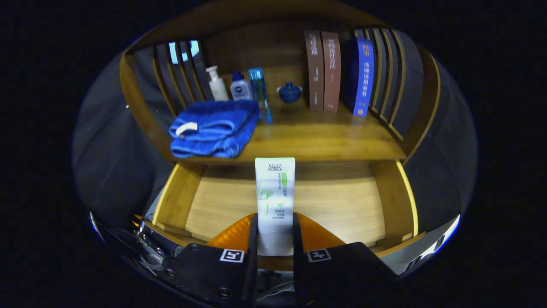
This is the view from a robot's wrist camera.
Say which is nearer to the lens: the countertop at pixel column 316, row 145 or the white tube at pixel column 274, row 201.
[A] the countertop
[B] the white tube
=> [B]
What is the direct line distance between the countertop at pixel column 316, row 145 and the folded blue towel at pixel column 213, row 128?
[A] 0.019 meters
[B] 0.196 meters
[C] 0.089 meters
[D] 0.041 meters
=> [B]
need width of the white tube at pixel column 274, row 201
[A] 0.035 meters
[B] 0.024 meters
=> [A]
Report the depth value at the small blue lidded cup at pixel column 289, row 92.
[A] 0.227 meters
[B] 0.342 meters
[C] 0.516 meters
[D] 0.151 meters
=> [B]
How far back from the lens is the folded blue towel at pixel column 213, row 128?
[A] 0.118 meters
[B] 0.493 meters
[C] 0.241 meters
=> [C]
